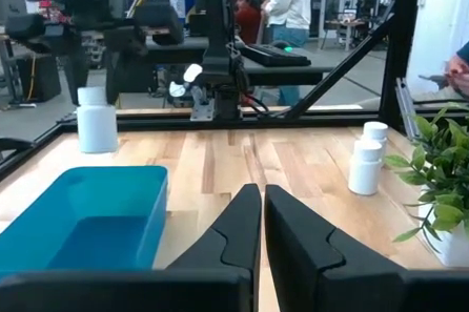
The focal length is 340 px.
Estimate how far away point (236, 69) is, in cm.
71.9
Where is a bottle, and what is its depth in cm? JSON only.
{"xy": [96, 113], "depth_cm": 34.8}
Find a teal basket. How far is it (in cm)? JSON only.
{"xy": [88, 227], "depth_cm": 43.6}
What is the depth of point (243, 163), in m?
0.611
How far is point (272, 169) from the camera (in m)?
0.582
